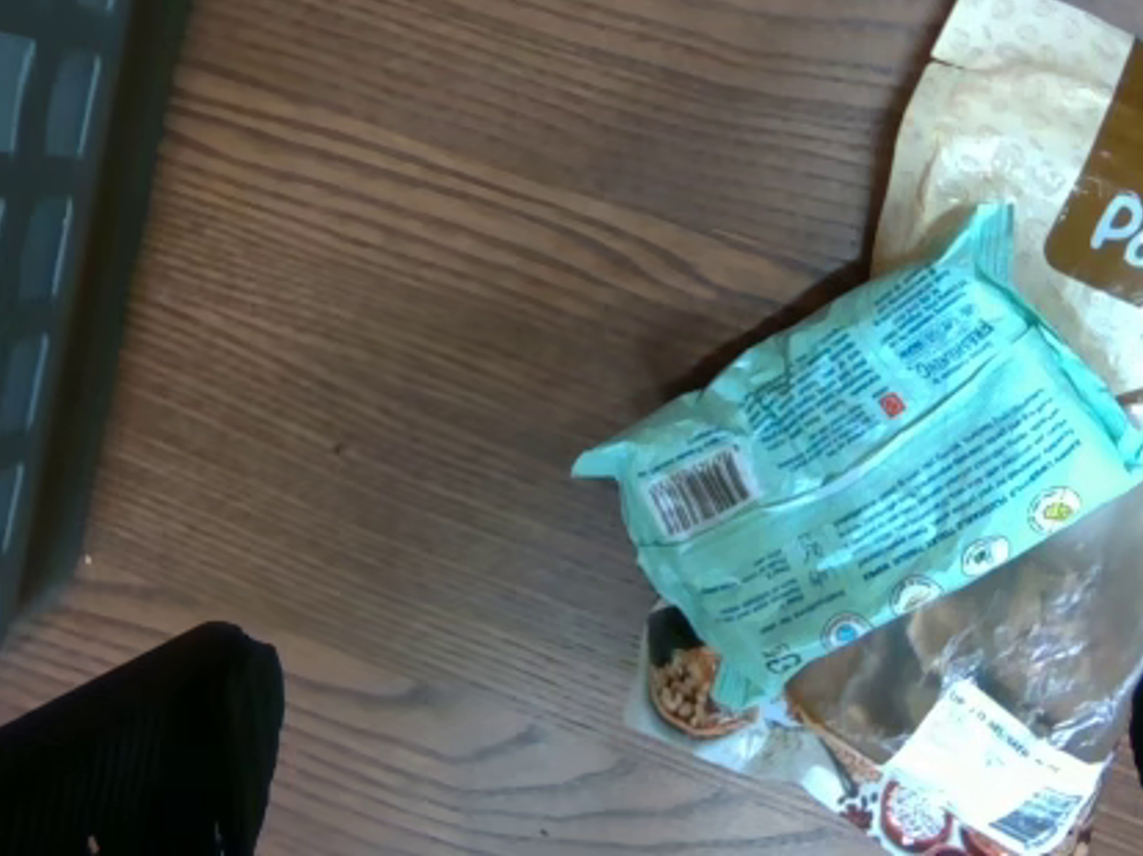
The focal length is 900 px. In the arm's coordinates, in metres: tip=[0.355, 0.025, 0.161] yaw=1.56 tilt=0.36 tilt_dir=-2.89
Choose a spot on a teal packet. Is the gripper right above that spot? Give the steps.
Teal packet: at (904, 440)
Going straight down, the gripper lands at: (742, 436)
Offset right in the image ≈ 0.039 m
Offset up in the image ≈ 0.002 m
Image right, in the arm's axes = (cos(yaw), sin(yaw)) = (cos(1.56), sin(1.56)) = (0.011, 1.000)
Image up, in the arm's axes = (-sin(yaw), cos(yaw)) = (-1.000, 0.011)
Move = offset right × image right + offset up × image up = 0.039 × (0.011, 1.000) + 0.002 × (-1.000, 0.011) = (-0.002, 0.039) m
Target = tip + move = (0.355, 0.025) + (-0.002, 0.039) = (0.353, 0.064) m
Distance to move = √((-0.002)² + 0.039²) = 0.039 m
Lined up (within 0.02 m)? 0.039 ≥ 0.02, so no
